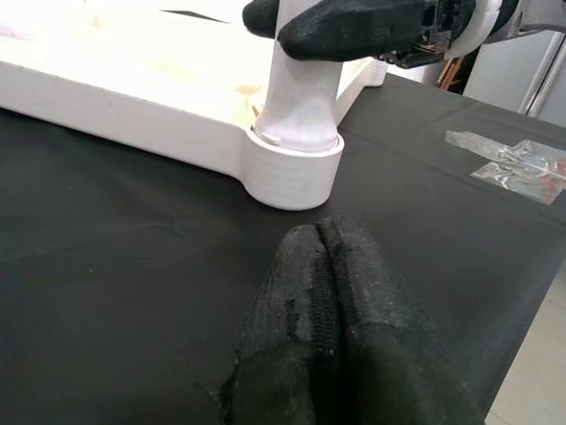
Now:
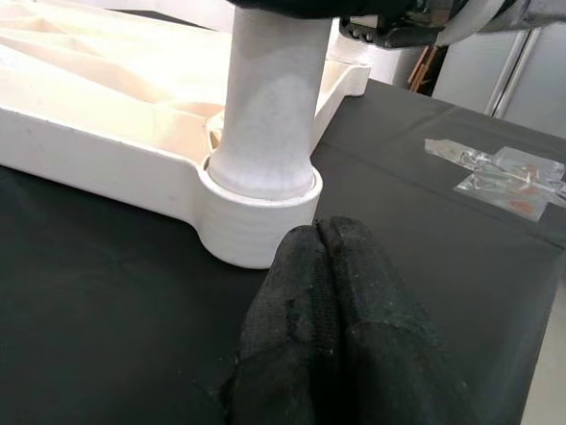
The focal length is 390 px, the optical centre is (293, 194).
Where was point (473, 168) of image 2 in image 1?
[491, 158]
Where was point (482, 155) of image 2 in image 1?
[502, 146]
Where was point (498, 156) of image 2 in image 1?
[518, 147]
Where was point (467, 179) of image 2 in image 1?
[485, 166]
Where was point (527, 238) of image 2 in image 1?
[536, 219]
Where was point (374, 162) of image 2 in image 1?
[395, 149]
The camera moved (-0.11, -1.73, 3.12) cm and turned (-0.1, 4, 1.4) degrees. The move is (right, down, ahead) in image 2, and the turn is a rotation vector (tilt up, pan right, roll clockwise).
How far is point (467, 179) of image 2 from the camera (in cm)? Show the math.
Match in image 1: (485, 166)
Lens distortion: small
Without the rotation = (485, 166) rotated by (0.1, -4, -1.4) degrees = (452, 162)
Parallax in y = 162 - 179 = -17 px
Pixels from centre = 162 - 194 = -32 px
Depth = (focal length * move down - pixels from centre * move ahead) / parallax = (390 * (-1.73) - (-32) * 3.12) / (-17) = (-674.7 - (-99.84)) / (-17) = -574.86 / (-17) = 33.8 cm
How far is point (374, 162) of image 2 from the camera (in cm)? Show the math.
Match in image 1: (395, 149)
Lens distortion: small
Without the rotation = (395, 149) rotated by (0.1, -4, -1.4) degrees = (365, 147)
Parallax in y = 147 - 162 = -15 px
Pixels from centre = 147 - 194 = -47 px
Depth = (focal length * move down - pixels from centre * move ahead) / parallax = (390 * (-1.73) - (-47) * 3.12) / (-15) = (-674.7 - (-146.64)) / (-15) = -528.06 / (-15) = 35.2 cm
